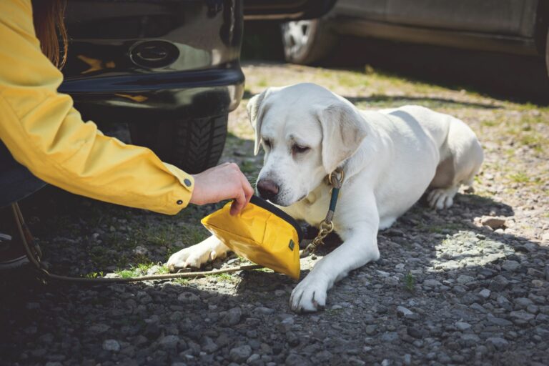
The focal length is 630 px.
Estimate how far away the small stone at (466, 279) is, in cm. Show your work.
Edge pixels: (456, 279), (474, 279)
Physical span ~ 8.2 cm
Span in pixels = 474 - 456 = 18 px
Distance = focal length * physical span / span in pixels = 630 * 8.2 / 18 = 287.0 cm
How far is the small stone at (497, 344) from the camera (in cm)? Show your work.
Edge pixels: (490, 337), (504, 348)
Physical span ~ 6.7 cm
Span in pixels = sqrt((504 - 490)**2 + (348 - 337)**2) = 18 px
Distance = focal length * physical span / span in pixels = 630 * 6.7 / 18 = 234.5 cm
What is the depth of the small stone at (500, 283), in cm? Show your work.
Edge pixels: (489, 283), (509, 283)
Physical span ~ 8.7 cm
Span in pixels = 509 - 489 = 20 px
Distance = focal length * physical span / span in pixels = 630 * 8.7 / 20 = 274.1 cm
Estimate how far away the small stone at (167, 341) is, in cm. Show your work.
Edge pixels: (158, 341), (178, 341)
Physical span ~ 7.4 cm
Span in pixels = 178 - 158 = 20 px
Distance = focal length * physical span / span in pixels = 630 * 7.4 / 20 = 233.1 cm
